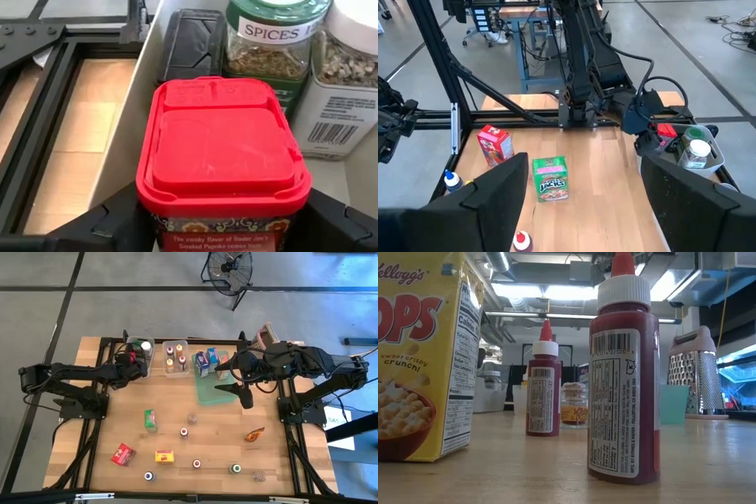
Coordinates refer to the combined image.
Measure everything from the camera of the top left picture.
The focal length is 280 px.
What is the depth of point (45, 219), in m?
0.180
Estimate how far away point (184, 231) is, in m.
0.076
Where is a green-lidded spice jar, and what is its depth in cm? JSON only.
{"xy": [271, 34], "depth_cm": 11.9}
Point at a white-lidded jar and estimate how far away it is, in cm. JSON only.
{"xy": [365, 52], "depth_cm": 11.6}
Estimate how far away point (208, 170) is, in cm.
7.1
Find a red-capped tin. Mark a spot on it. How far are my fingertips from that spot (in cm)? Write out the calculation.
Where the fingertips would meet: at (213, 182), depth ≈ 11.0 cm
Red-capped tin: at (223, 169), depth ≈ 7.1 cm
Forward = object depth - fingertip depth = 7.1 - 11.0 = -3.9 cm
Right of the fingertips ≈ -0.1 cm
Down from the fingertips ≈ -1.0 cm
Straight-line distance = √(forward² + right² + down²) = √((-3.9)² + (-0.1)² + (-1.0)²) = 4.0 cm
